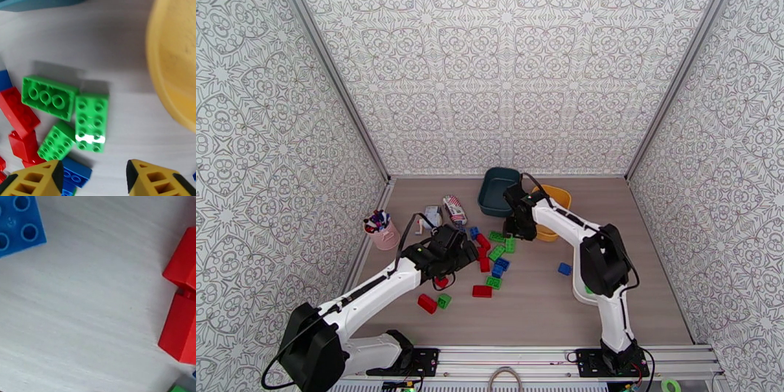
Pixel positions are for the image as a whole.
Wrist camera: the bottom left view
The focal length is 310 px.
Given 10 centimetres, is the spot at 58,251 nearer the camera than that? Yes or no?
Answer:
No.
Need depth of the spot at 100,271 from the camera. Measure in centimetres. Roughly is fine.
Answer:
Roughly 19 centimetres.
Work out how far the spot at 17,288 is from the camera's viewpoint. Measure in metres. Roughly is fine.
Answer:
Roughly 0.18 metres.
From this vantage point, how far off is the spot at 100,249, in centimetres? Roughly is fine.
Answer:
Roughly 19 centimetres.
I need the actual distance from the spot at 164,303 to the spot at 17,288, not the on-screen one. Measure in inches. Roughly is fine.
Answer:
Roughly 4 inches.
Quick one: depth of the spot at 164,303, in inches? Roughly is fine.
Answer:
Roughly 8 inches.
